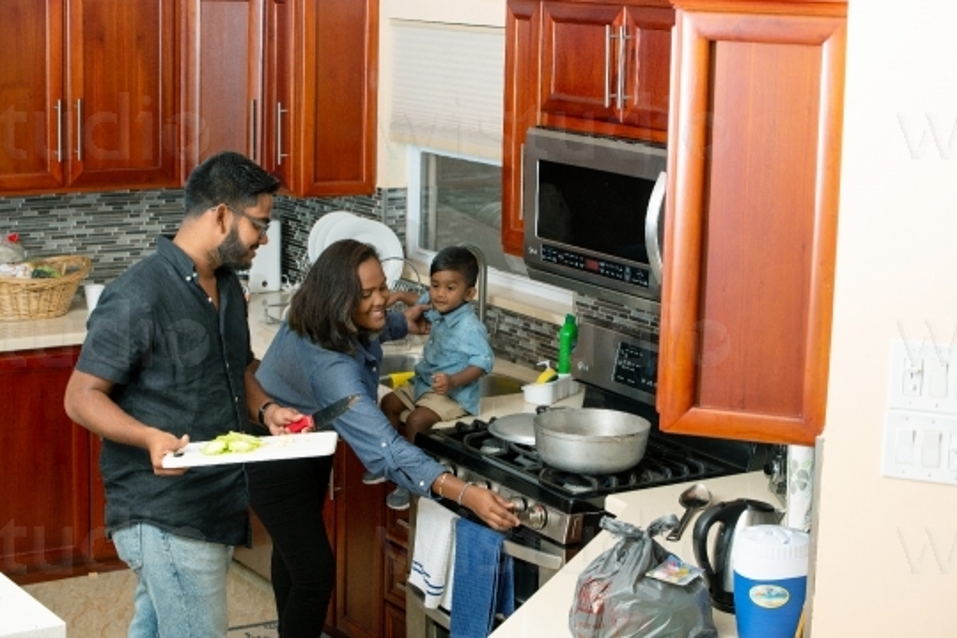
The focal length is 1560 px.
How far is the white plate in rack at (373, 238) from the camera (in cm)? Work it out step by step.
Endpoints: (331, 228), (402, 273)
Real span ≈ 29.4 cm
Span in pixels = sqrt((402 - 331)^2 + (273 - 228)^2) = 84 px
Distance from the camera = focal length * real span / span in pixels = 1560 * 29.4 / 84 = 546.0 cm
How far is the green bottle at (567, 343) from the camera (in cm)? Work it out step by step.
Endpoints: (569, 313), (565, 374)
Real span ≈ 18.1 cm
Span in pixels = sqrt((569 - 565)^2 + (374 - 313)^2) = 61 px
Distance from the camera = focal length * real span / span in pixels = 1560 * 18.1 / 61 = 462.9 cm
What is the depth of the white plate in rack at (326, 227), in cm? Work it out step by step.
Endpoints: (353, 213), (308, 261)
Real span ≈ 23.3 cm
Span in pixels = sqrt((353 - 308)^2 + (261 - 213)^2) = 66 px
Distance from the camera = focal length * real span / span in pixels = 1560 * 23.3 / 66 = 550.7 cm
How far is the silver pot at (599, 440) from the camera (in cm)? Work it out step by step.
Endpoints: (535, 437), (647, 443)
Real span ≈ 27.5 cm
Span in pixels = sqrt((647 - 535)^2 + (443 - 437)^2) = 112 px
Distance from the camera = focal length * real span / span in pixels = 1560 * 27.5 / 112 = 383.0 cm
